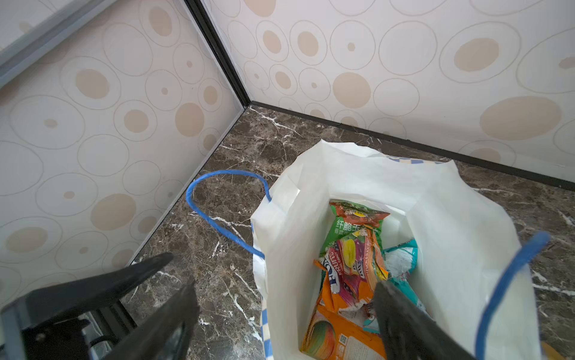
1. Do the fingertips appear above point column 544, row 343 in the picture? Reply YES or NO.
YES.
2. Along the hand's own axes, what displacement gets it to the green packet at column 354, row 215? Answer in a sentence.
Shift 14.0 centimeters to the right, 16.5 centimeters down and 28.6 centimeters forward.
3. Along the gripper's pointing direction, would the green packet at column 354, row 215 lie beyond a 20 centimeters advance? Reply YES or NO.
YES
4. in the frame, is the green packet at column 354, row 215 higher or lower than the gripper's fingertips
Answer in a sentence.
The green packet at column 354, row 215 is higher in the frame.
